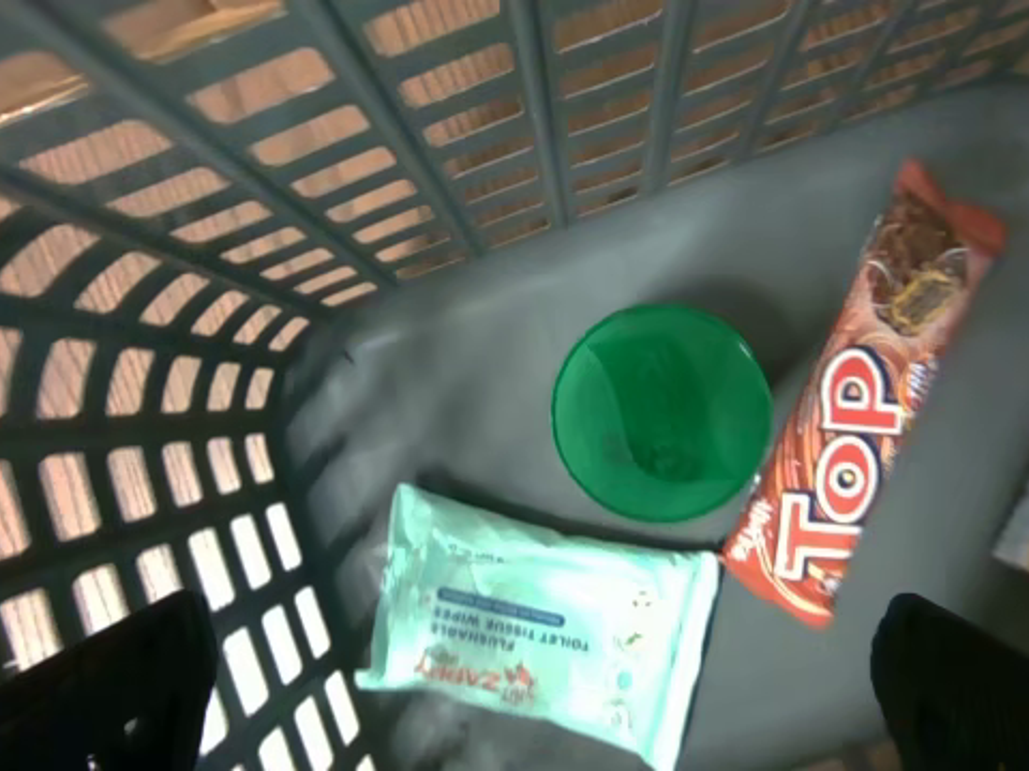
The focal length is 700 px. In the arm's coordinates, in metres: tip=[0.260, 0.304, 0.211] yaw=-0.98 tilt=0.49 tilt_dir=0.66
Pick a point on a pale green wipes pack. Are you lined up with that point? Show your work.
Pale green wipes pack: pixel (541, 622)
Going straight down, the gripper lands at: (553, 484)
Offset right in the picture ≈ -0.004 m
Offset up in the picture ≈ -0.050 m
Picture right, in the arm's axes = (cos(yaw), sin(yaw)) = (cos(-0.98), sin(-0.98)) = (0.557, -0.830)
Picture up, in the arm's axes = (-sin(yaw), cos(yaw)) = (0.830, 0.557)
Move = offset right * picture right + offset up * picture up = -0.004 * (0.557, -0.830) + (-0.050) * (0.830, 0.557) = (-0.044, -0.025) m
Goal = tip + move = (0.260, 0.304) + (-0.044, -0.025) = (0.216, 0.279) m
Distance to move = sqrt((-0.044)^2 + (-0.025)^2) = 0.051 m
Lined up (within 0.02 m)? 0.051 >= 0.02, so no
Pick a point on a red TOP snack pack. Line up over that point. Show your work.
Red TOP snack pack: pixel (935, 238)
Going straight down, the gripper lands at: (553, 484)
Offset right in the picture ≈ 0.149 m
Offset up in the picture ≈ 0.098 m
Picture right, in the arm's axes = (cos(yaw), sin(yaw)) = (cos(-0.98), sin(-0.98)) = (0.557, -0.830)
Picture up, in the arm's axes = (-sin(yaw), cos(yaw)) = (0.830, 0.557)
Move = offset right * picture right + offset up * picture up = 0.149 * (0.557, -0.830) + 0.098 * (0.830, 0.557) = (0.164, -0.069) m
Goal = tip + move = (0.260, 0.304) + (0.164, -0.069) = (0.424, 0.235) m
Distance to move = sqrt(0.164^2 + (-0.069)^2) = 0.178 m
Already lined up (within 0.02 m)? 0.178 >= 0.02, so no
